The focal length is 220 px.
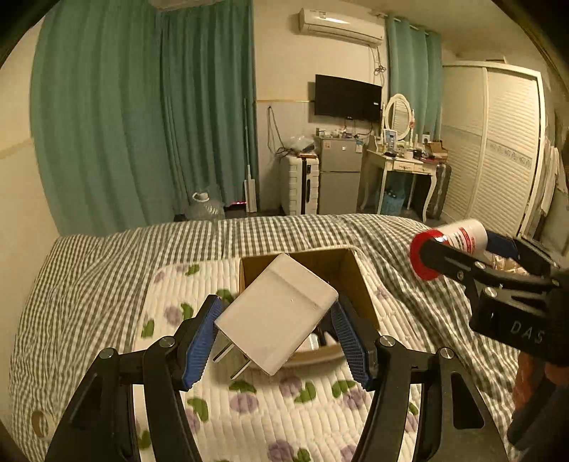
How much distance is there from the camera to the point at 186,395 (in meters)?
0.28

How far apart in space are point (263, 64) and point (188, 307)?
2.21 metres

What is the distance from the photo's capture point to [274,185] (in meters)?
2.28

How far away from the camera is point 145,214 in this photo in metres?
1.46

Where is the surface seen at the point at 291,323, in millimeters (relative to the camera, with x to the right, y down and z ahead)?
(7, 36, 93)

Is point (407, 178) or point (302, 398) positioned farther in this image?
point (407, 178)

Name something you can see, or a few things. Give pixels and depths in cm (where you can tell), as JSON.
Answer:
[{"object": "small fridge", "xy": [338, 181], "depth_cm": 189.8}, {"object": "bottle", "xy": [473, 234]}, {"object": "open cardboard box", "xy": [356, 281], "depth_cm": 40.1}, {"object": "dressing table", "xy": [405, 167], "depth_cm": 177.0}, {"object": "white plug-in charger", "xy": [276, 323], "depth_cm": 9.3}, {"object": "white wardrobe", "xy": [498, 149]}]

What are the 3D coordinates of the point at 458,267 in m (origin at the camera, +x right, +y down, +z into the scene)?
(0.106, 0.014, 0.094)

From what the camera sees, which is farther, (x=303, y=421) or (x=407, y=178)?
(x=407, y=178)

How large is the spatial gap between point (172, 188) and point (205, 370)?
2157 millimetres

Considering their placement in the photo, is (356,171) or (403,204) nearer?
(356,171)

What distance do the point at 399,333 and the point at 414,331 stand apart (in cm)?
3.7

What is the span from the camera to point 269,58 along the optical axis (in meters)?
1.57

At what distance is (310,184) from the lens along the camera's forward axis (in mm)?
1864

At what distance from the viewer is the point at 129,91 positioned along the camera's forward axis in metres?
1.02

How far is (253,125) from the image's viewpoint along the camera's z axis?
1.93 m

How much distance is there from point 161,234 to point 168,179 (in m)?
1.65

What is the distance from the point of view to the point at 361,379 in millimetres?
64
